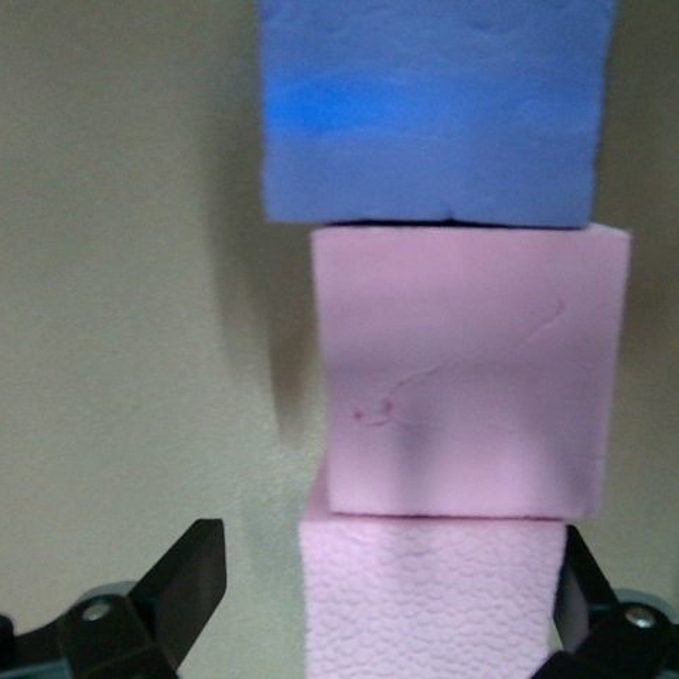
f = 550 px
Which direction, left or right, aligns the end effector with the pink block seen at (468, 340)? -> Right.
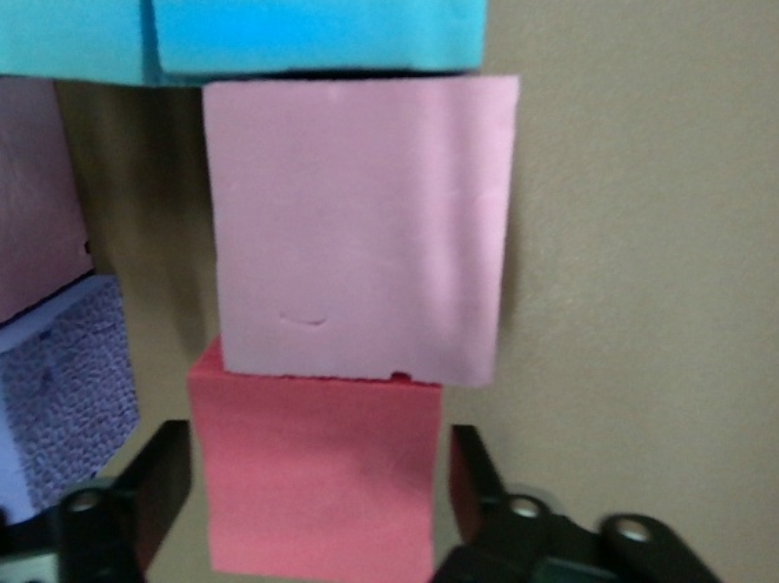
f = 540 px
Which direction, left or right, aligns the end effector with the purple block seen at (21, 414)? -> Left.
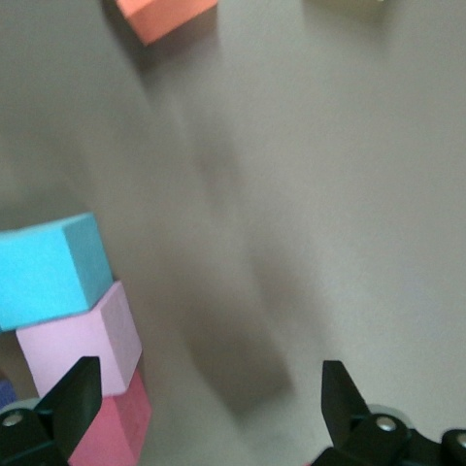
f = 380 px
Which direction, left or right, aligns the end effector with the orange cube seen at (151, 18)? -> Left.
